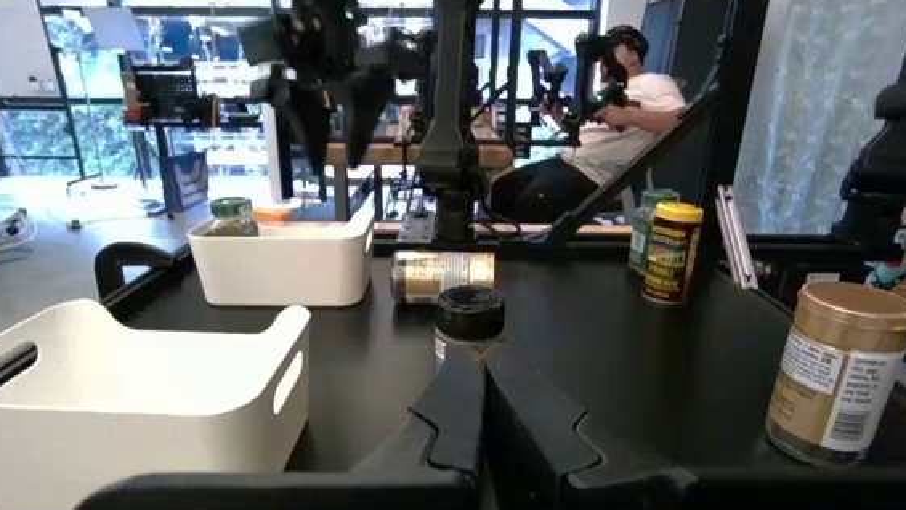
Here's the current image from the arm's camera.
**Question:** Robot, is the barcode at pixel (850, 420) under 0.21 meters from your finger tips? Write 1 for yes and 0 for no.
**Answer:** 0

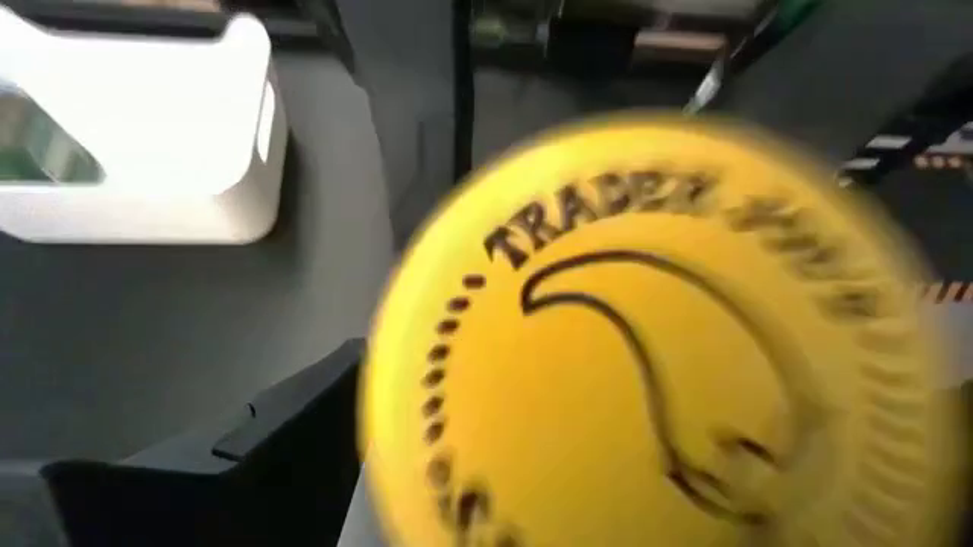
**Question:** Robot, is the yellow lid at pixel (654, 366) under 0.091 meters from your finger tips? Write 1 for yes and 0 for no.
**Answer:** 1

